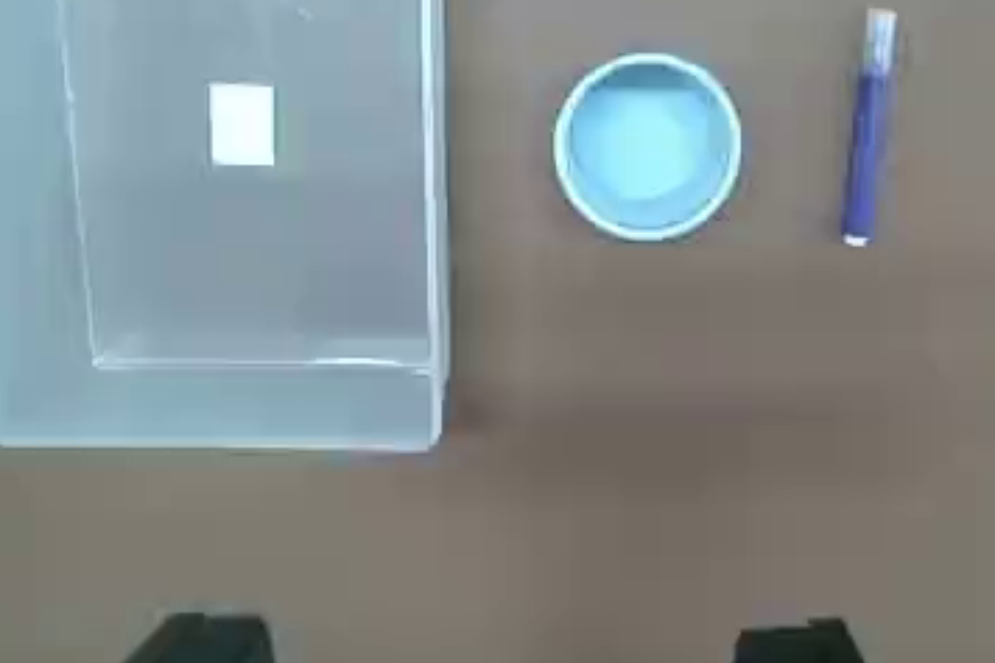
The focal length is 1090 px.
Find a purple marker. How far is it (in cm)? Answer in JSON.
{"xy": [867, 132], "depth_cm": 60.6}
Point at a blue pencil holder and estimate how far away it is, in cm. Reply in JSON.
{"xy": [649, 146], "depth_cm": 61.4}
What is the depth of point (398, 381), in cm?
63.2
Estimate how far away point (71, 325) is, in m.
0.631
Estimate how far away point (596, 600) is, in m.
0.685
